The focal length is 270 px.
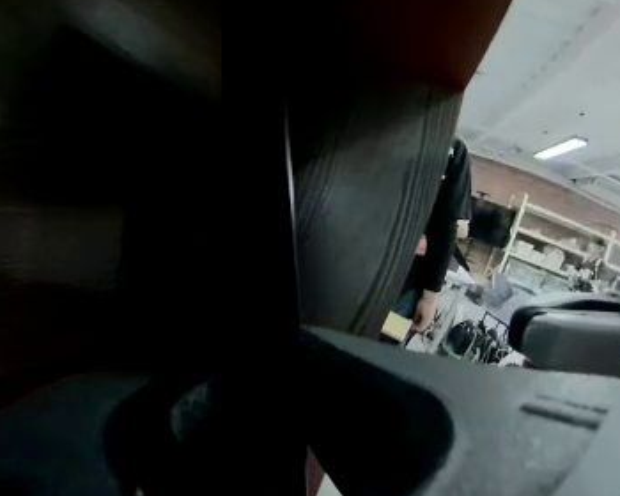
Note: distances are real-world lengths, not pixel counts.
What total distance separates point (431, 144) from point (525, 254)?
14.444ft

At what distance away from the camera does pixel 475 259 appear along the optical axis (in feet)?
12.67

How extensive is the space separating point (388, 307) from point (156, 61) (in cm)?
18.9

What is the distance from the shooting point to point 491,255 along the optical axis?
3.72 meters

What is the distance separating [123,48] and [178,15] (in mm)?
35

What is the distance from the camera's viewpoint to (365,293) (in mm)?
175

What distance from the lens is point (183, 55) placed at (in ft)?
0.33

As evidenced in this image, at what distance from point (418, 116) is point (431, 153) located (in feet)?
0.08

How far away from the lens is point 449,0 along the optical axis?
68 millimetres

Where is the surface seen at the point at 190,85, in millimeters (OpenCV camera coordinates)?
(-61, -83, 113)

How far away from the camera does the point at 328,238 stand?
0.18 m

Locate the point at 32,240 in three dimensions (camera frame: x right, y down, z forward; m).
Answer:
(-0.107, 0.002, 0.074)

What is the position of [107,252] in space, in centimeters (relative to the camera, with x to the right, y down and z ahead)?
(-9.7, 0.5, 10.9)

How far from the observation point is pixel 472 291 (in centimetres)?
234.9

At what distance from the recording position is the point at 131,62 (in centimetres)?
8.1

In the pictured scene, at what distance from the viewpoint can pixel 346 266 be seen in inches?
6.94

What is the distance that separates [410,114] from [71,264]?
7.84 inches

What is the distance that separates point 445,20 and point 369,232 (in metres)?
0.12
